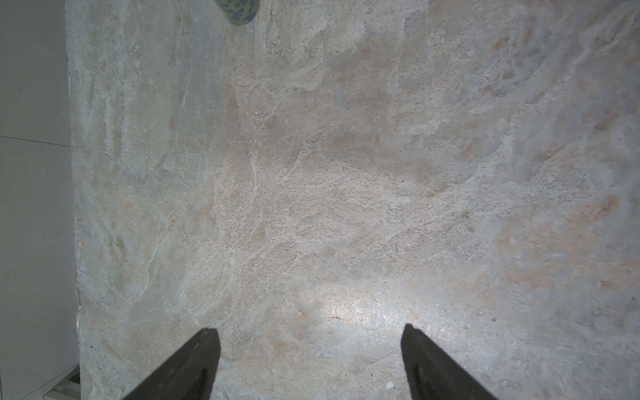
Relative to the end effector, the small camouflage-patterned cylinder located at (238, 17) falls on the left.
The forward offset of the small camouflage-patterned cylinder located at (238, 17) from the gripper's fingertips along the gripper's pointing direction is 7.9 in.
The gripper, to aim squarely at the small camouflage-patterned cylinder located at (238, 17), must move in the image up.
